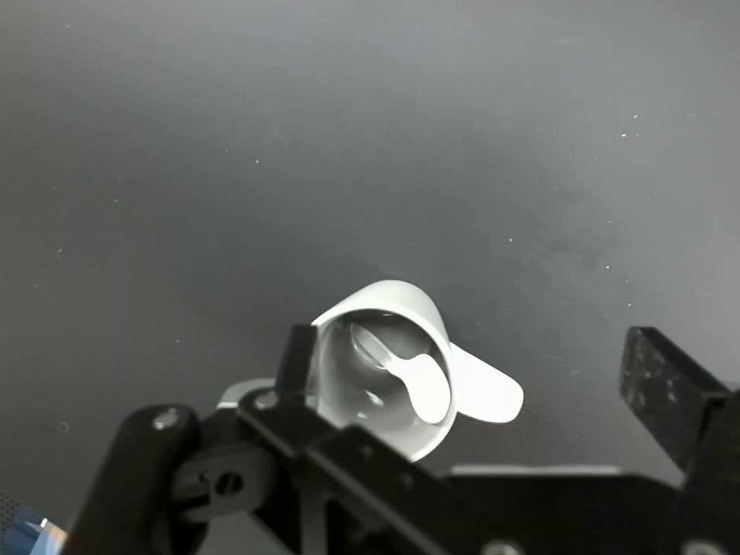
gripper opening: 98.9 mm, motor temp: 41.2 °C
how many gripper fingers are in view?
Two gripper fingers are in view.
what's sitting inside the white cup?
A white spoon.
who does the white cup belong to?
Can't tell from the photo.
What's the depth to the point at [647, 146] in cm?
Roughly 36.4 cm.
How far is the point at [657, 112] away from the point at [355, 219] in cm?
Roughly 20.6 cm.
So how far is the white spoon at pixel [426, 388] from the point at [573, 225] in cm?
Roughly 16.5 cm.
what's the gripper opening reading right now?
The gripper opening reads 98.9 mm.
